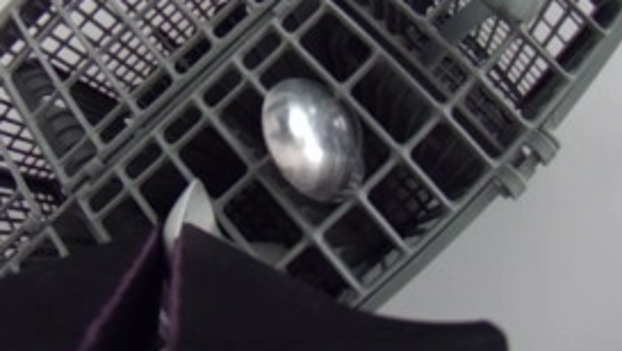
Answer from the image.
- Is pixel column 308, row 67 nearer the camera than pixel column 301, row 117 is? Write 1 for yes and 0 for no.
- 0
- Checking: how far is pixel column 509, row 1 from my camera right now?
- That's 0.116 meters.
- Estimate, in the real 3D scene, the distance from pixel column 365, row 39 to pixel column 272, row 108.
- Around 0.032 meters.
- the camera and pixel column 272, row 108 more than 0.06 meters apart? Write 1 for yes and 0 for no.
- 1
